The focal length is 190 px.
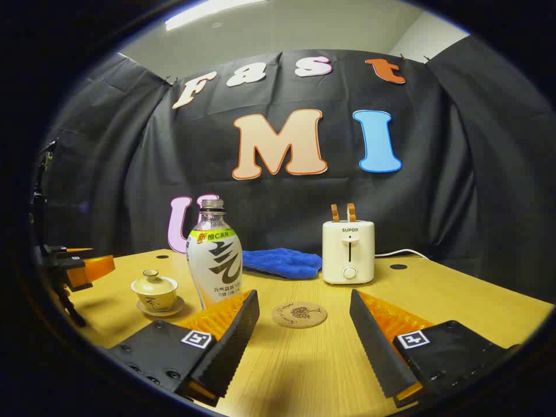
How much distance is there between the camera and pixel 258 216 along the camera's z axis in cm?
74.1

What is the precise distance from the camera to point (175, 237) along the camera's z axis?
0.845 metres

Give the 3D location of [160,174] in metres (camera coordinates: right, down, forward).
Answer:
(-0.716, -0.232, 0.933)

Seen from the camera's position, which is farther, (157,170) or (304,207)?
(157,170)

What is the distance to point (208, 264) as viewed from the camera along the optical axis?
171 millimetres

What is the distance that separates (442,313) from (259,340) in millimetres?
302

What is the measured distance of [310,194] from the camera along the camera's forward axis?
685 millimetres

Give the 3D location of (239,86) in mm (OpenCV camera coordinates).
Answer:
(-244, -743, 789)

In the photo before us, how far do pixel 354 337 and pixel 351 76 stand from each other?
3.505ft

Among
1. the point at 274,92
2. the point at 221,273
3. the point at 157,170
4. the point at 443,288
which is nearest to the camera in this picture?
the point at 221,273

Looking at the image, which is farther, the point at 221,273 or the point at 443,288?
the point at 443,288

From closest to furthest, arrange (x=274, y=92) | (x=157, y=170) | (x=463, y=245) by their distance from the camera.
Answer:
(x=463, y=245) < (x=274, y=92) < (x=157, y=170)

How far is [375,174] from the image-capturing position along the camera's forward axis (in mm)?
604

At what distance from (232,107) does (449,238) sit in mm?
1177

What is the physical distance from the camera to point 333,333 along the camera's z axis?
0.677ft

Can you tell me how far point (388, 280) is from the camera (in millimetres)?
381

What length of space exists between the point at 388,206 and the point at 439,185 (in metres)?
0.243

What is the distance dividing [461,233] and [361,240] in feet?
1.653

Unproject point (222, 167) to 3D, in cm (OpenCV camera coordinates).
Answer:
(-25.4, -20.4, 78.7)

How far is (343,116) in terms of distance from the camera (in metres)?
0.644

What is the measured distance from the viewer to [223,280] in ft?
0.583

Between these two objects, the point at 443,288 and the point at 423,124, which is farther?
the point at 423,124

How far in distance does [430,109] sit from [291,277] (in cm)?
94.3
